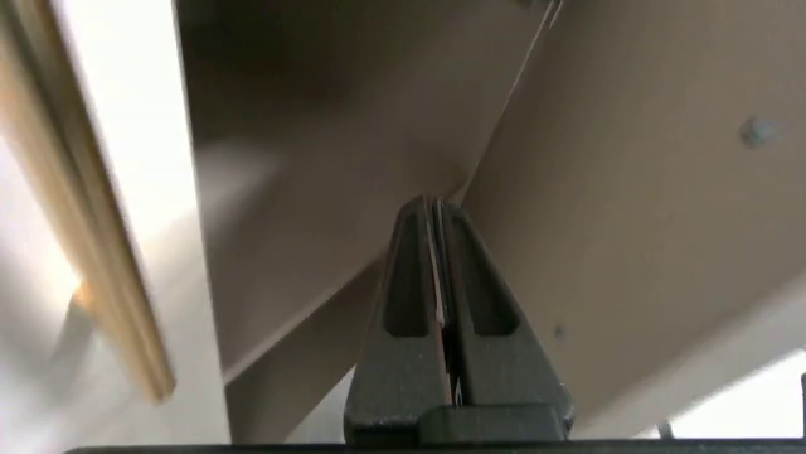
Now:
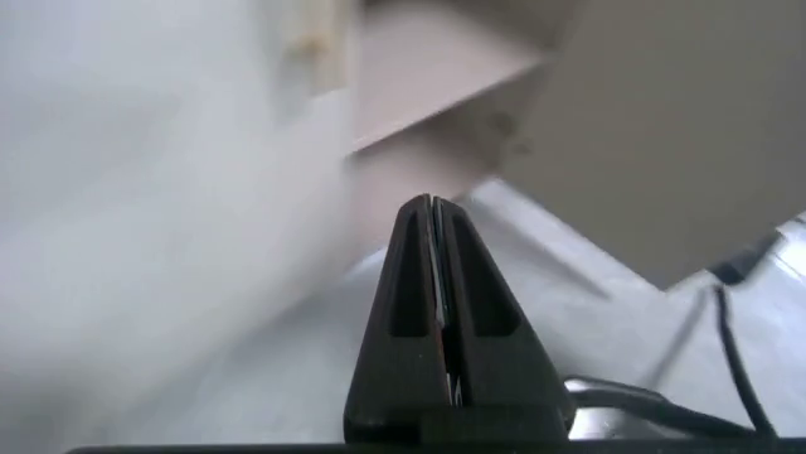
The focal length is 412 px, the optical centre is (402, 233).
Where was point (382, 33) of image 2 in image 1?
[240, 158]
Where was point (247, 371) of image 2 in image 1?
out of view
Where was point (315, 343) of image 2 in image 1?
out of view
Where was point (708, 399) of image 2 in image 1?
out of view
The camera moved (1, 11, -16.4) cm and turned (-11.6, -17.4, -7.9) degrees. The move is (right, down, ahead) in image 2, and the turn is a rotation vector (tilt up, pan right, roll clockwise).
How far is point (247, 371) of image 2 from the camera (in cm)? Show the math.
Same point in image 1: out of view, so can't triangulate
Estimated depth ≈ 70.9 cm
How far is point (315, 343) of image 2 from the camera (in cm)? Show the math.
Same point in image 1: out of view, so can't triangulate
Estimated depth ≈ 75.5 cm
